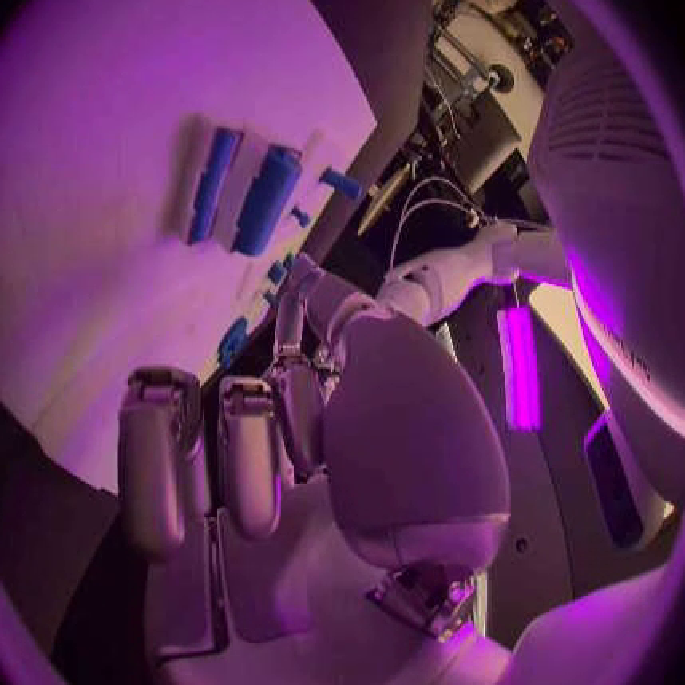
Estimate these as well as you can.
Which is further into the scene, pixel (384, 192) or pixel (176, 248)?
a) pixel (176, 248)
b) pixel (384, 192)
b)
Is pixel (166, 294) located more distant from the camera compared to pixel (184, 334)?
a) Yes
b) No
b)
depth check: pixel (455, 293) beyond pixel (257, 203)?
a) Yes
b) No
a)
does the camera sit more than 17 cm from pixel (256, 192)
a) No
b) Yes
a)
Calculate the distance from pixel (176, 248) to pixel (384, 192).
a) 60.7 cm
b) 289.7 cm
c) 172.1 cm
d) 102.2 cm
c)
